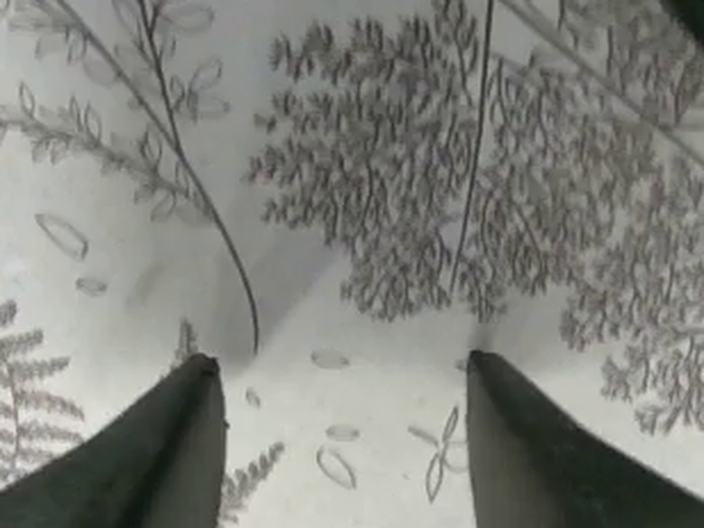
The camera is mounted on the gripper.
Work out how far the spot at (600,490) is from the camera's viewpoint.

About 93 mm

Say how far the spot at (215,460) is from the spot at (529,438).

About 61 mm

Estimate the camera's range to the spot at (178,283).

About 145 mm

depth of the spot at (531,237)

About 139 mm

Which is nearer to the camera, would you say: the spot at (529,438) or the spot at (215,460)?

The spot at (529,438)

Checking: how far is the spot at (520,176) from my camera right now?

About 133 mm

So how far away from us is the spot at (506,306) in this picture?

About 146 mm

